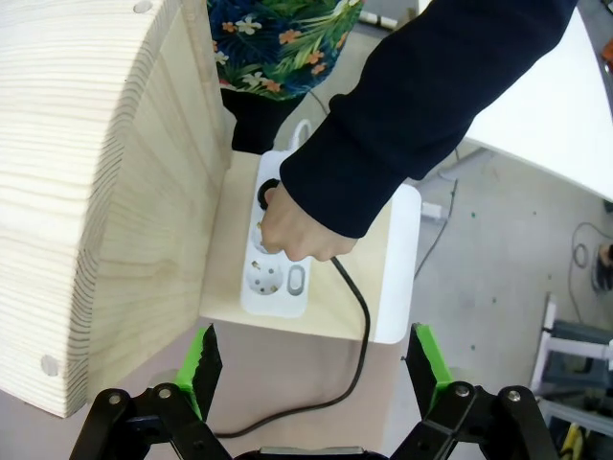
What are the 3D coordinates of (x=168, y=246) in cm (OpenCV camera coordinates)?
(-9.1, 0.6, 21.7)

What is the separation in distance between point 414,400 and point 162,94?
1.487 metres

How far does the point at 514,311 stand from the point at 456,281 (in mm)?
384

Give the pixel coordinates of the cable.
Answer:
[367, 316]

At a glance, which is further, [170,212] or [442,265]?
[442,265]

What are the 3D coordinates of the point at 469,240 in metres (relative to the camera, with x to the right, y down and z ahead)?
(0.726, 0.008, 1.442)

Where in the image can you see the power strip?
[279,264]

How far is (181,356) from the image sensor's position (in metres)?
0.415

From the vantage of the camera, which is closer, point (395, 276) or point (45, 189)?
point (45, 189)

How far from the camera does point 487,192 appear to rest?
1484 mm

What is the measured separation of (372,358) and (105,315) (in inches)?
15.18

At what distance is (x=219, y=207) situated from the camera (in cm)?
39.9

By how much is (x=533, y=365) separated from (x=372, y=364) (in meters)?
1.519

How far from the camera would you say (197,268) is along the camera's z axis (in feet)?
1.125

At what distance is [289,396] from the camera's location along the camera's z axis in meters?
0.428

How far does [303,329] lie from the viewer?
392 mm

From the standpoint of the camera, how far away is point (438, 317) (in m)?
1.377

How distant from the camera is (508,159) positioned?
1527 mm

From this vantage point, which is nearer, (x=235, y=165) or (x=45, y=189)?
(x=45, y=189)

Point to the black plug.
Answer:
(262,193)
